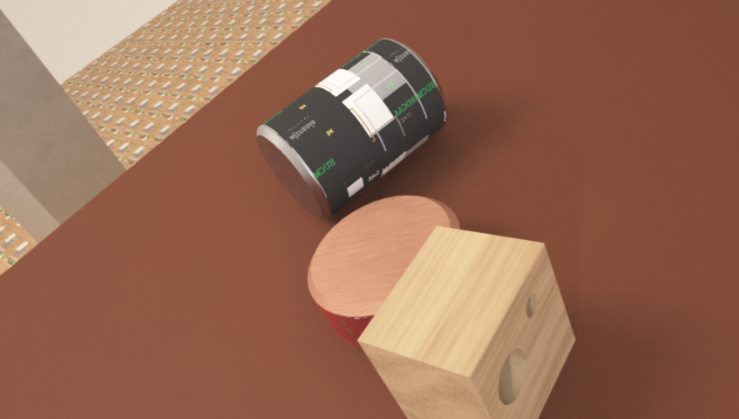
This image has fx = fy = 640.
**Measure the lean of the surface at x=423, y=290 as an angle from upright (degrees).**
90 deg

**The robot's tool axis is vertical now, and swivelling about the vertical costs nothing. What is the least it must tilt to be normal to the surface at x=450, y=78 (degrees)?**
0 deg

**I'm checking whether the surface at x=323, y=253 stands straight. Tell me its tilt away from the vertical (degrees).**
90 deg

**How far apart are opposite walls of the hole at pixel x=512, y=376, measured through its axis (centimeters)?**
2.1cm

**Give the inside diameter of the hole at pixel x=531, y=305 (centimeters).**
0.9cm

